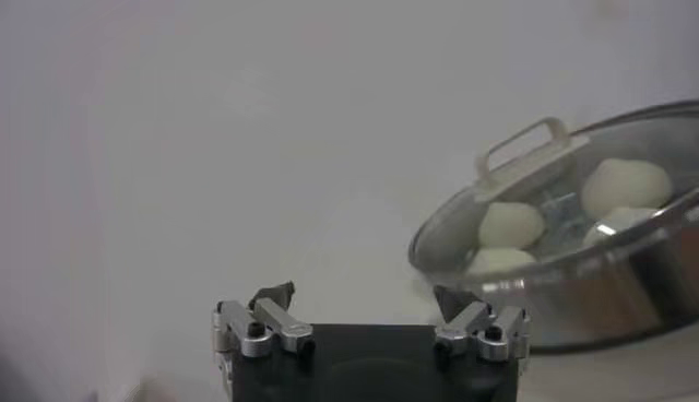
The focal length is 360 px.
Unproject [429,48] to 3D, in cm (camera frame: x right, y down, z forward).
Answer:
(14.0, -27.4, 63.7)

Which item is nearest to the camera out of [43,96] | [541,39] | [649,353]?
[649,353]

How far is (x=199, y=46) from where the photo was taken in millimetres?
592

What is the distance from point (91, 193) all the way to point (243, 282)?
11.55 inches

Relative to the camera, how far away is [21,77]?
56.3 cm

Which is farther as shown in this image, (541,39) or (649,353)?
(541,39)

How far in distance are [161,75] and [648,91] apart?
35.72 inches

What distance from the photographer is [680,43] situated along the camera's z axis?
699mm

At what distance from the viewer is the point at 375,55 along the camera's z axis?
0.626 metres

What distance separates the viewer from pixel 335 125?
0.632 m

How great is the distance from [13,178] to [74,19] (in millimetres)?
277

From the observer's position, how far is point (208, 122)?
0.607 metres

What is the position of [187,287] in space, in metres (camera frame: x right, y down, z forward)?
(-0.291, 0.151, 0.634)

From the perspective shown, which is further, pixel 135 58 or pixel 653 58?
pixel 653 58

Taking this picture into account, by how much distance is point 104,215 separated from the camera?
605 millimetres

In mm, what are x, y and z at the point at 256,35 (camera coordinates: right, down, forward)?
(-160, -280, 601)

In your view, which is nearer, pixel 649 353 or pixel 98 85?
pixel 649 353

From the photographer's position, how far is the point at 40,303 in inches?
23.96

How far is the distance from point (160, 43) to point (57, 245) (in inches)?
15.00

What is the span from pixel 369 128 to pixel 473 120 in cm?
19.5

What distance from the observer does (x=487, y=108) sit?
2.171ft

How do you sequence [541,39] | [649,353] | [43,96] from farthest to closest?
[541,39] → [43,96] → [649,353]

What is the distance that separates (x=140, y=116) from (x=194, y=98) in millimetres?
94
